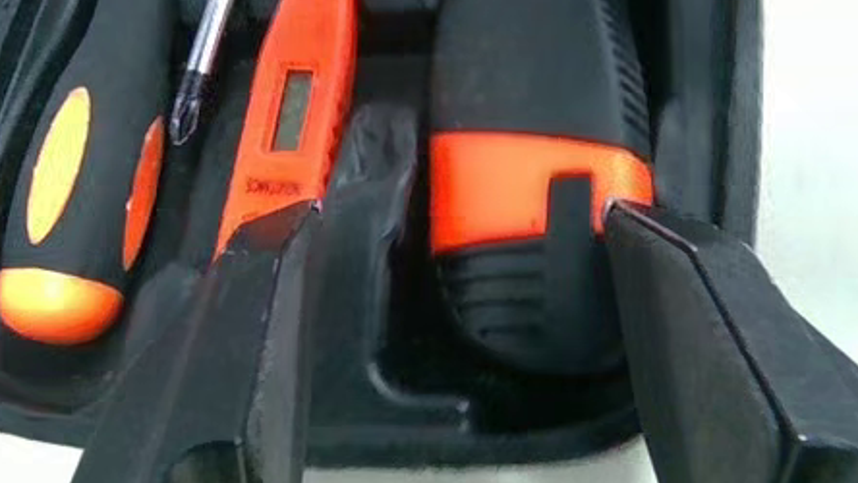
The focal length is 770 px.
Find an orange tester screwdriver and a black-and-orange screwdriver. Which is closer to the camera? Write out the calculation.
Orange tester screwdriver: pixel (308, 58), depth ≈ 13.5 cm
Black-and-orange screwdriver: pixel (540, 118), depth ≈ 11.2 cm
Comparison: 11.2 < 13.5
Closer to the camera: black-and-orange screwdriver
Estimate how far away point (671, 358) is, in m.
0.07
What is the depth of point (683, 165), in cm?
11.1
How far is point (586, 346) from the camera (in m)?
0.10
